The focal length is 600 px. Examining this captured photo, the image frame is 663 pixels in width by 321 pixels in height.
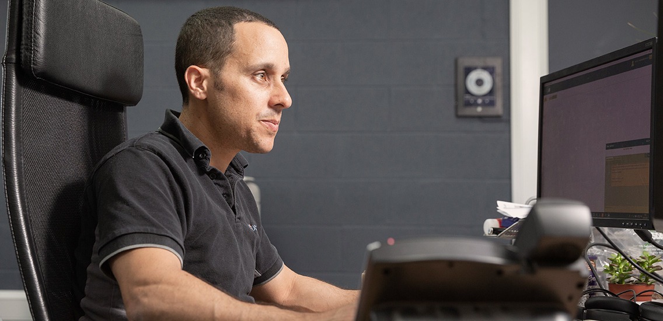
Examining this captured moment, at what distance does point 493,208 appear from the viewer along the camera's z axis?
265 cm

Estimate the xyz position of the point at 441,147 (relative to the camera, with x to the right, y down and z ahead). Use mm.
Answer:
(491, -56, 2662)

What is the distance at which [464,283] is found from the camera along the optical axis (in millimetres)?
492

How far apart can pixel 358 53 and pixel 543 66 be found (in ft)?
2.69

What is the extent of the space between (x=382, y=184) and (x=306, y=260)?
0.49m

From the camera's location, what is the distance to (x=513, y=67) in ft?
8.64

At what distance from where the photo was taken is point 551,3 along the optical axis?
2.66 meters

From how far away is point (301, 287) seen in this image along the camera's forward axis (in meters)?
1.50

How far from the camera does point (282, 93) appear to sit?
55.5 inches

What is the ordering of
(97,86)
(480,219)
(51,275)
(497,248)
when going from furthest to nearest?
(480,219), (97,86), (51,275), (497,248)

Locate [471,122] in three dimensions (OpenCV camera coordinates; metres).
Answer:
(0.62, -0.17, 2.65)

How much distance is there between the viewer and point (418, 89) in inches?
105

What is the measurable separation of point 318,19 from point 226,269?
1.78m

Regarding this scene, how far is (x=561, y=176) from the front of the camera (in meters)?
1.44

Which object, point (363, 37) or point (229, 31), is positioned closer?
point (229, 31)

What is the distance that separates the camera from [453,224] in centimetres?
266

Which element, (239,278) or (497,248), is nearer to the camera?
(497,248)

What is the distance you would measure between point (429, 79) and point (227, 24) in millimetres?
1442

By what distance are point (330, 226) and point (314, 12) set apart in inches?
38.3

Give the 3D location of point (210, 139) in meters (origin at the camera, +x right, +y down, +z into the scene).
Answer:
(-0.28, -0.05, 1.39)

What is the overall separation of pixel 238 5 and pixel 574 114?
1778mm

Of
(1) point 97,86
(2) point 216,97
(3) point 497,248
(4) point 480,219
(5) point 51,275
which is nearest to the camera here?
(3) point 497,248

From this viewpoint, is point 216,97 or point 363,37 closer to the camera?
point 216,97
